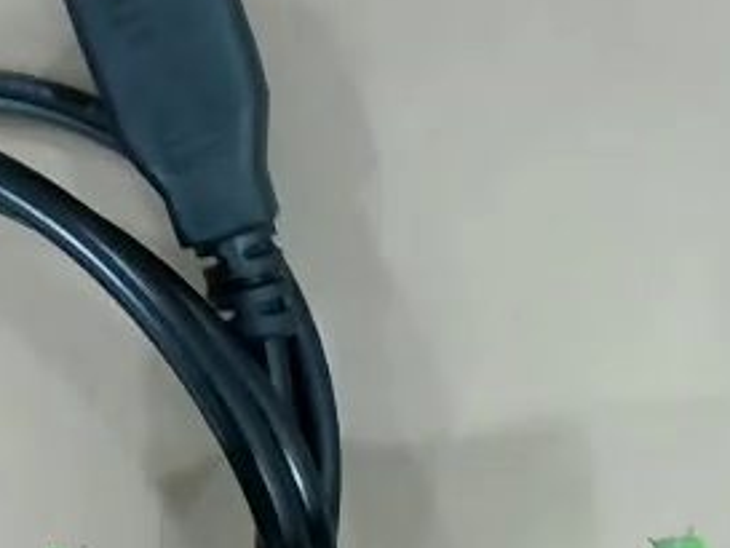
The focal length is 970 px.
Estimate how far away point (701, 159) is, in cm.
15.6
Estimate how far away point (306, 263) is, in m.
0.156
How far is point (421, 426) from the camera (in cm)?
16.3
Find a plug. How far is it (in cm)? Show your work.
Pixel: (153, 4)
Edge pixels: (110, 114), (258, 60)
Size in pixels = √((258 − 110)² + (114 − 60)²) = 158 px
Real size ≈ 2.1 cm
Distance from the camera = focal length × real size / size in pixels = 970 × 2.1 / 158 = 12.9 cm
